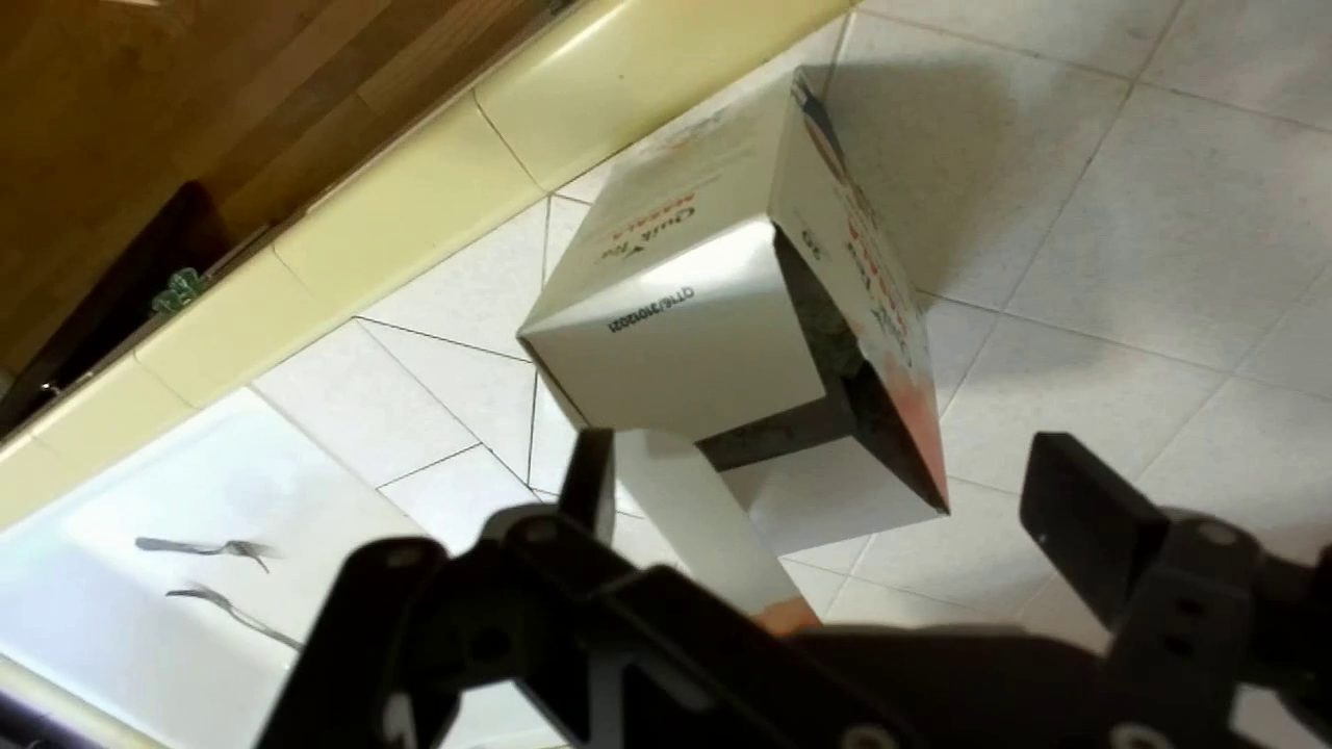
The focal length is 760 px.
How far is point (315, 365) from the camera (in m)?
0.462
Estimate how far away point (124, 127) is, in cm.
145.7
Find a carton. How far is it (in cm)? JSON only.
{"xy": [723, 329], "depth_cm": 22.6}
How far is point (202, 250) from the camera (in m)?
1.545
